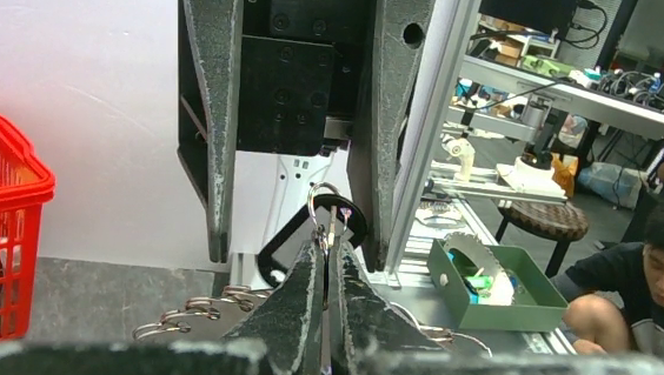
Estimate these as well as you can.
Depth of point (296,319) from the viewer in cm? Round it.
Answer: 9 centimetres
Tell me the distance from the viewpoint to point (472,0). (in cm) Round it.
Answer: 76 centimetres
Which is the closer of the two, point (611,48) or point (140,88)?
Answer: point (140,88)
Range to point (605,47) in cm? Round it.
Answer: 440 centimetres
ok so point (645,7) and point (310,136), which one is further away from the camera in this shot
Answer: point (645,7)
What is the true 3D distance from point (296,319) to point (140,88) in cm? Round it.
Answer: 77 centimetres
